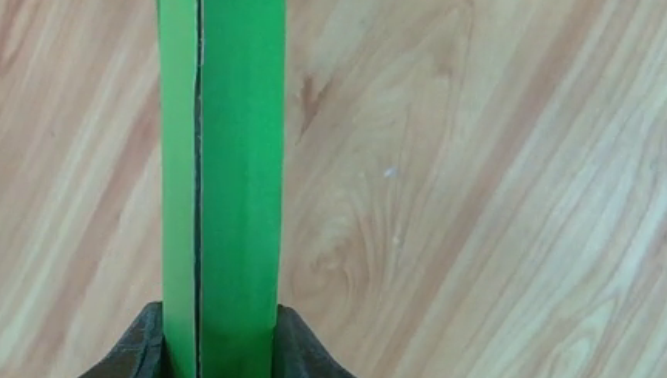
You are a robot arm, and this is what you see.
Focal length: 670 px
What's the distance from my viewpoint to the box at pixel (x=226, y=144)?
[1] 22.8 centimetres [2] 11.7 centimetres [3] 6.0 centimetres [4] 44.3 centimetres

2

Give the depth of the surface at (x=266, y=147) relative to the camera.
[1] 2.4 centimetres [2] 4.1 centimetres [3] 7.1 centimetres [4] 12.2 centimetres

4

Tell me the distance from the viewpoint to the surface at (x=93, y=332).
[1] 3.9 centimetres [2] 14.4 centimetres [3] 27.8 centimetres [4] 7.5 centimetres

3

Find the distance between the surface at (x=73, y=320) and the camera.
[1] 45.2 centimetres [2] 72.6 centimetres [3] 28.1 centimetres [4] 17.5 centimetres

3

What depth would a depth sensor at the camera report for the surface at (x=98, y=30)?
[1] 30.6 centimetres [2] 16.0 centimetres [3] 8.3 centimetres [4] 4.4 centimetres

1

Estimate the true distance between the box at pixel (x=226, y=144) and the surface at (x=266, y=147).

0.8 centimetres

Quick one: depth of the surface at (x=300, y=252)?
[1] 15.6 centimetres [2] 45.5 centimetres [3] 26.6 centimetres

3

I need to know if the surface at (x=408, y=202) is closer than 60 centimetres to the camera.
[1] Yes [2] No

1

